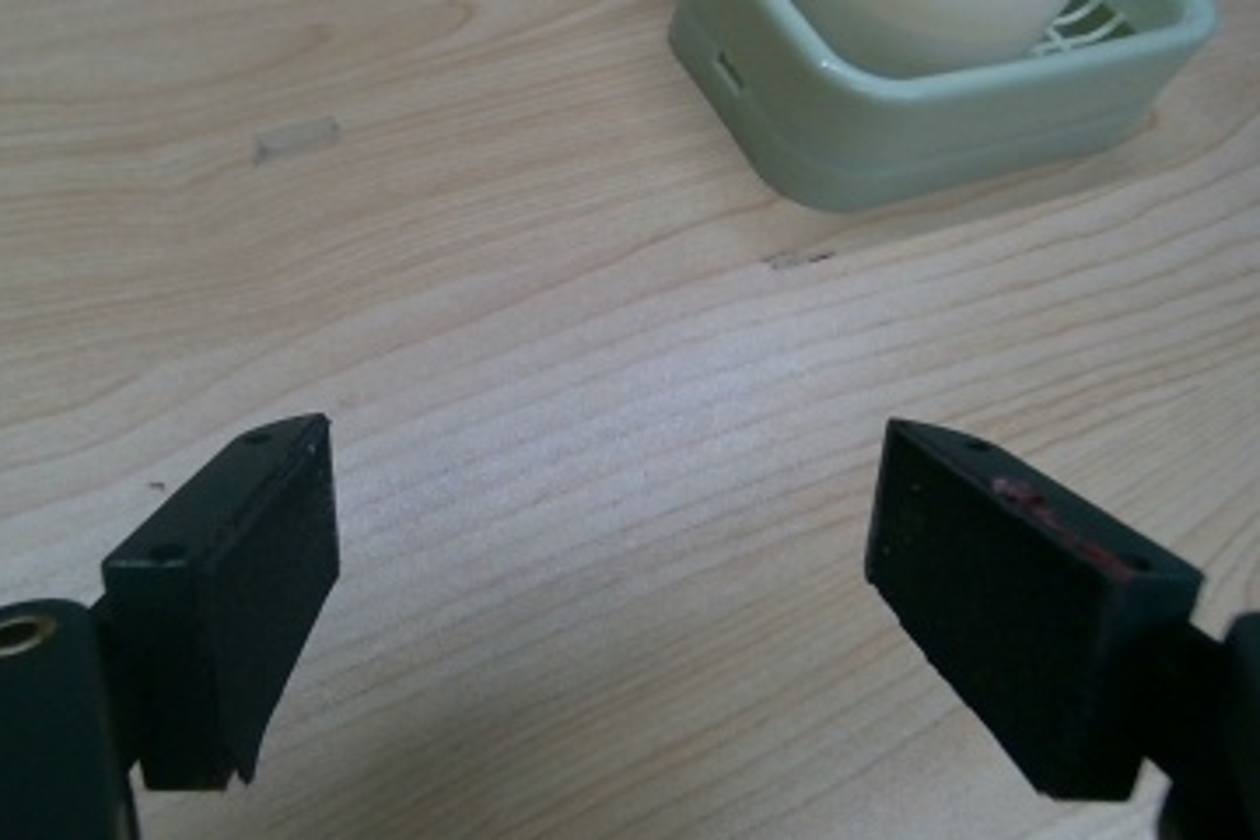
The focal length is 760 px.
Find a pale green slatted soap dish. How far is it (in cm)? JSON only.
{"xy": [859, 138], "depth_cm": 17.3}
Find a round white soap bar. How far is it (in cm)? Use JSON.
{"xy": [908, 40], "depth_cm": 17.3}
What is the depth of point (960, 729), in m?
0.132
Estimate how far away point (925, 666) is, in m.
0.137
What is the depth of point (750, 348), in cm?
16.8
